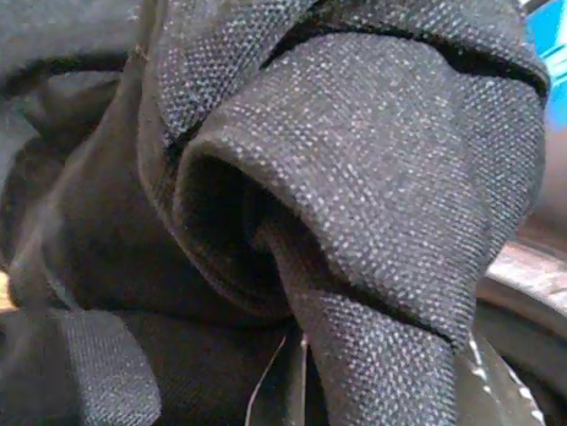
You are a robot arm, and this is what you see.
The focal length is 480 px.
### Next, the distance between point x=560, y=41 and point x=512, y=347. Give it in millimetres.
158 mm

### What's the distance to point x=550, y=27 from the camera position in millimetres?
230 mm

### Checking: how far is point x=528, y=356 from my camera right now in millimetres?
243 mm

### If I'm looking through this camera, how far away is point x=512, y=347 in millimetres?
249 mm

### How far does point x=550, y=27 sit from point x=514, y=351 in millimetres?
167 mm

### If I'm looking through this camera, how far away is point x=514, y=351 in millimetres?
248 mm

